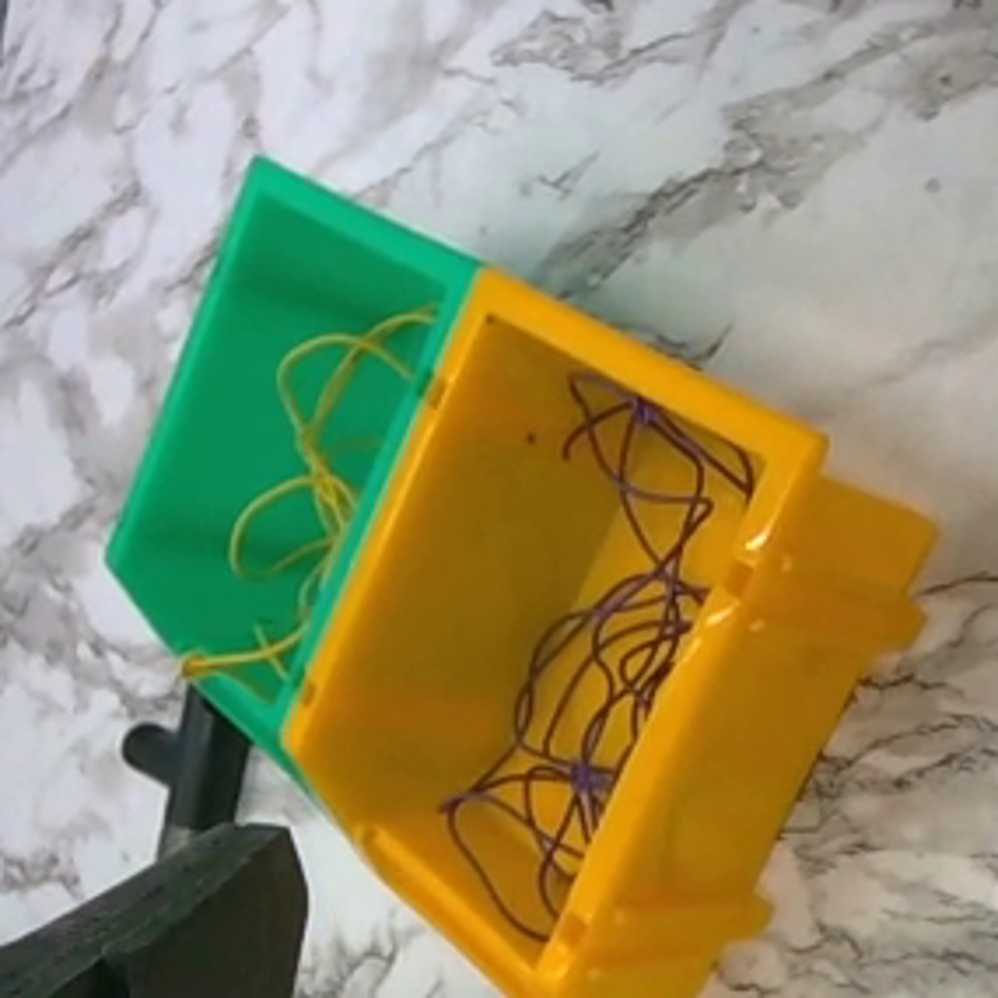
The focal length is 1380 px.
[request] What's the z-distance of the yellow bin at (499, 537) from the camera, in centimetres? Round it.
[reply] ~39 centimetres.
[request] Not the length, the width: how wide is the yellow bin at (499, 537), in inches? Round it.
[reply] ~5 inches.
